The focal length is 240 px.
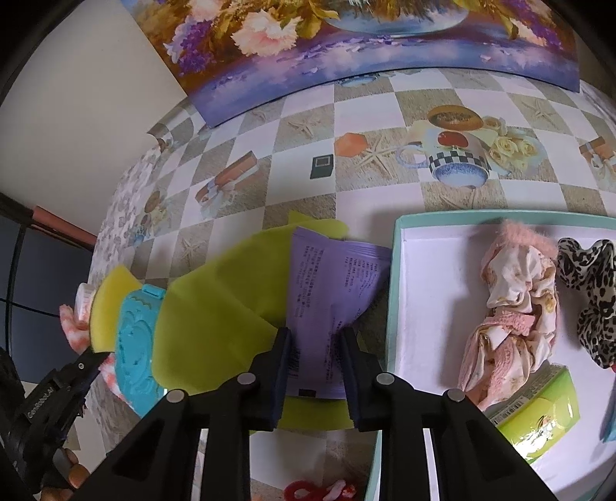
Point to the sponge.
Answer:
(112, 304)

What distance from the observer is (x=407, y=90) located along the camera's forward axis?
17.7 centimetres

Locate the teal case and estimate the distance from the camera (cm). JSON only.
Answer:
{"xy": [134, 347], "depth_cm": 10.3}

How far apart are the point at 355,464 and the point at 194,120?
1.695ft

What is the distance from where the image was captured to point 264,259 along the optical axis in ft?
0.506

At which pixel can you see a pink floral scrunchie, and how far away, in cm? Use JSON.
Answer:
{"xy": [512, 308], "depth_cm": 9.0}

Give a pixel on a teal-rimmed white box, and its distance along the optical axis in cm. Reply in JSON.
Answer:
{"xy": [396, 269], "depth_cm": 12.0}

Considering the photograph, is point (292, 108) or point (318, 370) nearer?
point (318, 370)

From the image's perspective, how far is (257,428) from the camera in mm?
63

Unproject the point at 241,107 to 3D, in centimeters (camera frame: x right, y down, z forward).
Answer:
(-10.0, -23.4, 26.7)

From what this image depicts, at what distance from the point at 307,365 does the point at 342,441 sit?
7.5 centimetres

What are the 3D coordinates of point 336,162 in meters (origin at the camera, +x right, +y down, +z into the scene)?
(0.021, -0.093, 0.186)

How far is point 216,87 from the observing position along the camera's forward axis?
23.7 centimetres

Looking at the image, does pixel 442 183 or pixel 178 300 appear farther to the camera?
pixel 442 183

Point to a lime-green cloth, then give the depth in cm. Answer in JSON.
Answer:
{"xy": [216, 308], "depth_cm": 11.7}

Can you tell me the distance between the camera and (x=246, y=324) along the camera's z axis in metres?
0.116

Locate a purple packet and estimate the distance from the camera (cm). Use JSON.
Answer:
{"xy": [335, 285], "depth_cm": 11.6}

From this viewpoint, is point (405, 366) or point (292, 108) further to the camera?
point (292, 108)

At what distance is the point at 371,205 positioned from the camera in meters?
0.164

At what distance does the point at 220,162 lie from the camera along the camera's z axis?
25.8 centimetres

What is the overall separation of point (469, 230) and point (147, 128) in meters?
0.639

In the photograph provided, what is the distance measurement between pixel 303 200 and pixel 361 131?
86 mm

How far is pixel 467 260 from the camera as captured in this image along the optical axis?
0.124 meters
